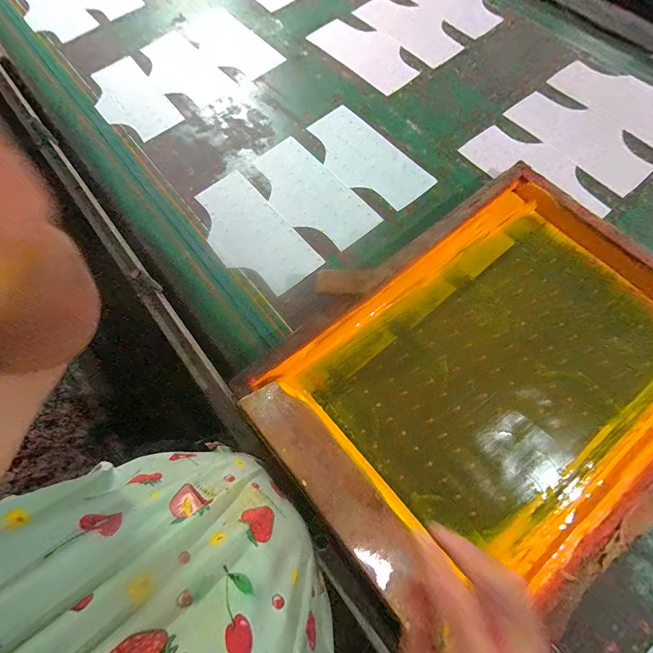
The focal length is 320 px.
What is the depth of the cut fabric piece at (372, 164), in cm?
70.4
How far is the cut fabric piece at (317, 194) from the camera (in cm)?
67.9
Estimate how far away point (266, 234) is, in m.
0.65
